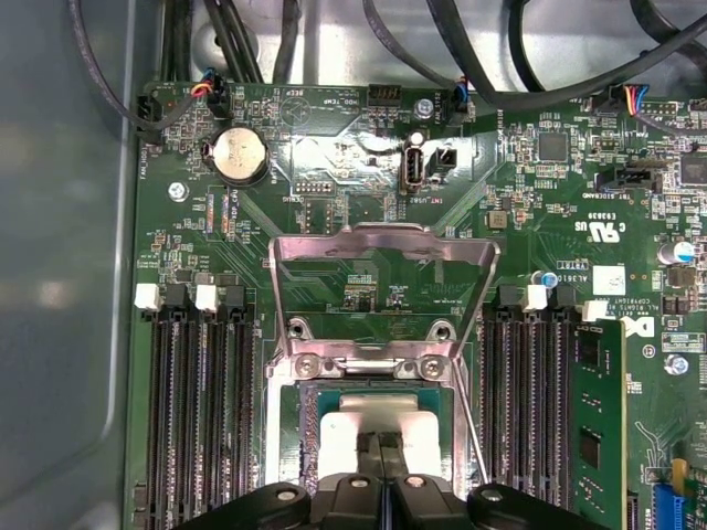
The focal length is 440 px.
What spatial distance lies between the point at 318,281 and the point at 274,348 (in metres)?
0.030

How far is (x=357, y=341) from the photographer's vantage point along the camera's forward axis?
0.168m

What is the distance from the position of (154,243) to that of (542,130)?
15.9cm

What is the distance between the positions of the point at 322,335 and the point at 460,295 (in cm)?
5.6

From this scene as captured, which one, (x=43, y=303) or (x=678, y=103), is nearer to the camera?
(x=43, y=303)

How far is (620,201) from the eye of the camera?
0.174m

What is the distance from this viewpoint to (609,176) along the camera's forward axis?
0.549 ft

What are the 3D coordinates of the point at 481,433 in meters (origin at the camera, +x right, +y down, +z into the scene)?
(0.049, 0.062, 0.166)

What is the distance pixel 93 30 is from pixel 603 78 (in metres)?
0.183

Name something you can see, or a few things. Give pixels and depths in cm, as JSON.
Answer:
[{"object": "socket", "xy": [371, 364], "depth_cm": 16.2}, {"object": "green board", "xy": [331, 144], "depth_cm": 17.2}, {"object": "cpu", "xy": [425, 432], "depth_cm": 14.4}]

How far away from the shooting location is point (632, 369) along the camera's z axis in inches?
6.72

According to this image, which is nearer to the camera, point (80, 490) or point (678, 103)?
point (80, 490)

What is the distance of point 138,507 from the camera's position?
0.161m

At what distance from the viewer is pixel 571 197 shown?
17.3cm

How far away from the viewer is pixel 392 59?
188 millimetres

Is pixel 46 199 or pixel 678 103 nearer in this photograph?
pixel 46 199

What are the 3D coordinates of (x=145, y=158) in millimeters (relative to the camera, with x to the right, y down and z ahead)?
(-80, -44, 169)

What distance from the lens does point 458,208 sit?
0.172m
